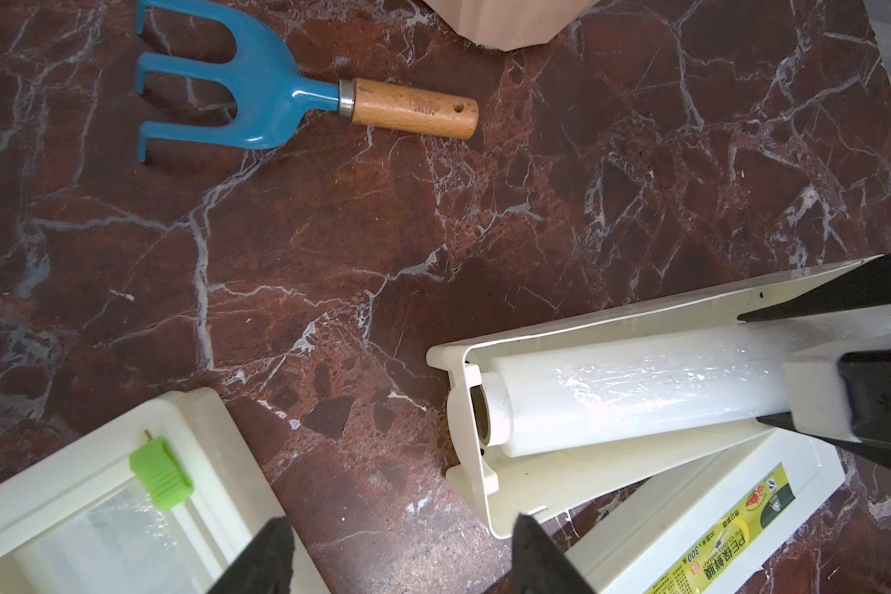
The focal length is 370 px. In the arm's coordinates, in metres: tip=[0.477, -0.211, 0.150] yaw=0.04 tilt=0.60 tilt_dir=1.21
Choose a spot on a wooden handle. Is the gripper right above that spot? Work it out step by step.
Wooden handle: pixel (414, 108)
Going straight down, the gripper lands at: (342, 434)
Offset right in the image: about 0.036 m
Offset up in the image: about 0.183 m
Image right, in the arm's axes = (cos(yaw), sin(yaw)) = (cos(0.04), sin(0.04)) = (0.999, 0.040)
Image up, in the arm's axes = (-sin(yaw), cos(yaw)) = (-0.040, 0.999)
Move = offset right * image right + offset up * image up = 0.036 * (0.999, 0.040) + 0.183 * (-0.040, 0.999) = (0.029, 0.184) m
Goal = tip + move = (0.477, -0.211) + (0.029, 0.184) = (0.506, -0.027) m
Distance to move = sqrt(0.029^2 + 0.184^2) = 0.186 m
Lined up (within 0.02 m)? 0.186 >= 0.02, so no
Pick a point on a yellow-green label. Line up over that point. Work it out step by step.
Yellow-green label: pixel (702, 547)
Going straight down, the gripper lands at: (342, 434)
Offset right in the image: about 0.244 m
Offset up in the image: about -0.080 m
Image right, in the arm's axes = (cos(yaw), sin(yaw)) = (cos(0.04), sin(0.04)) = (0.999, 0.040)
Image up, in the arm's axes = (-sin(yaw), cos(yaw)) = (-0.040, 0.999)
Move = offset right * image right + offset up * image up = 0.244 * (0.999, 0.040) + (-0.080) * (-0.040, 0.999) = (0.247, -0.070) m
Goal = tip + move = (0.477, -0.211) + (0.247, -0.070) = (0.724, -0.281) m
Distance to move = sqrt(0.247^2 + (-0.070)^2) = 0.257 m
Lined up before moving (within 0.02 m)? 0.257 >= 0.02, so no
